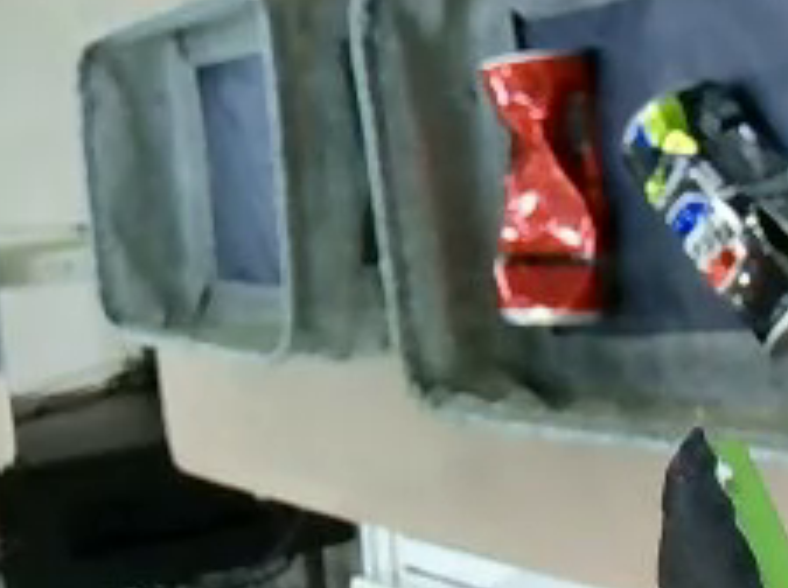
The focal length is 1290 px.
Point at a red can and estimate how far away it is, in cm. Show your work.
Pixel: (541, 92)
Endpoints: (538, 55), (557, 328)
Size in the image = √((557 - 538)² + (328 - 55)²) = 274 px
Actual size ≈ 12.5 cm
Depth = focal length × actual size / size in the image = 1290 × 12.5 / 274 = 58.9 cm
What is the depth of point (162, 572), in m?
2.003
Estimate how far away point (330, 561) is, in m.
2.484
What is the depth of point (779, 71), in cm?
48.9
